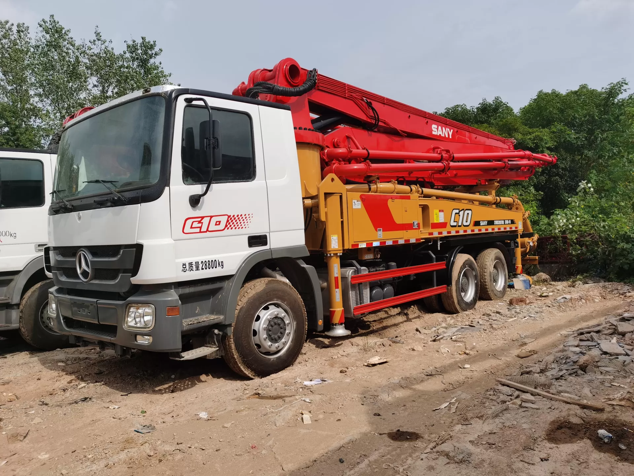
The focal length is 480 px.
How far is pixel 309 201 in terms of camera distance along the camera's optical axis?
18.6ft

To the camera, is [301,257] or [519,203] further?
[519,203]

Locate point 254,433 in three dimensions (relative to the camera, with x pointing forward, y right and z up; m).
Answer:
(3.61, -0.47, -1.47)

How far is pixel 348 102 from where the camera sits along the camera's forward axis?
6902 mm

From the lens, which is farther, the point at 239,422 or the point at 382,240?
the point at 382,240

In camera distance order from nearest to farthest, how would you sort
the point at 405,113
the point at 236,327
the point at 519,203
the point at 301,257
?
the point at 236,327, the point at 301,257, the point at 405,113, the point at 519,203

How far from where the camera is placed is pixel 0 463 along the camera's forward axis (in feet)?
11.0

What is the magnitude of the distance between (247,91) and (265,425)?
3603mm

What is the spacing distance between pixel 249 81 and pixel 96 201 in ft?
8.69

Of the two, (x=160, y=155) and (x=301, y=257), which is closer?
(x=160, y=155)

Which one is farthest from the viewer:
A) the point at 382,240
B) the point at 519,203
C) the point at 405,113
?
the point at 519,203

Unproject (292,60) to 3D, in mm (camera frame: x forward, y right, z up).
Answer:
(5852, -304, 2160)

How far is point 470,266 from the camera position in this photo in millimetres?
8461

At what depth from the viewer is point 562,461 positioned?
2875 mm

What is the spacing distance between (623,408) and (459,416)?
3.88 ft

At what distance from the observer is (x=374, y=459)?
10.3ft

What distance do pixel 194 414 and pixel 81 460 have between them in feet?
3.14

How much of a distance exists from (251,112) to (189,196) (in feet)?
3.98

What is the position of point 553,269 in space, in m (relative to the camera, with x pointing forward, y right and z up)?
(11.92, 5.90, -0.78)

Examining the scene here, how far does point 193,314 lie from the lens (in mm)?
4363

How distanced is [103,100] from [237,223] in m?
17.0

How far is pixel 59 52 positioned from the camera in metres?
18.9

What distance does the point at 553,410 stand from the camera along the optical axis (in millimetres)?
3564
